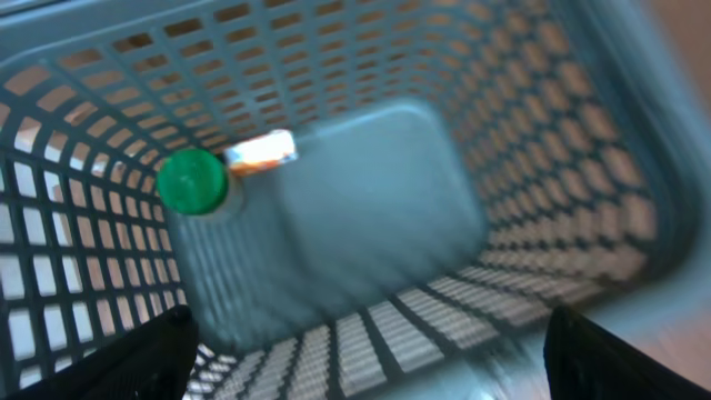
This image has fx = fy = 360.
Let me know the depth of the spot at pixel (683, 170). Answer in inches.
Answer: Approx. 7.9 in
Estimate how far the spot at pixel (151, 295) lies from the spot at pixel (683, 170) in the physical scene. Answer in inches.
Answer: Approx. 16.7 in
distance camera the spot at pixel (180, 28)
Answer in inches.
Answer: Approx. 10.0 in
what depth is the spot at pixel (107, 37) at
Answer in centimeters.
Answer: Approx. 23.8 cm
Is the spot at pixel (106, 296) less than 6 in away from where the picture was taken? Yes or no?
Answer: No
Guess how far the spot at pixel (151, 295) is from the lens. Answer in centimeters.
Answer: Approx. 34.7 cm
